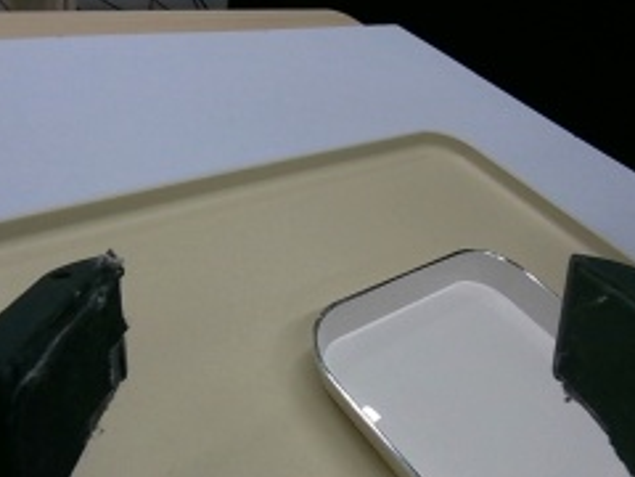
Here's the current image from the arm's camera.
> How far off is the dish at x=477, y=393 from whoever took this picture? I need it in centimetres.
27.4 cm
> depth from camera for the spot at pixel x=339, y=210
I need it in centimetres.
35.8 cm
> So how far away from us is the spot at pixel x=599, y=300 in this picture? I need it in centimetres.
8.8 cm
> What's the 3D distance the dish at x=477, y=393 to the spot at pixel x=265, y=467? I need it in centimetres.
11.2 cm
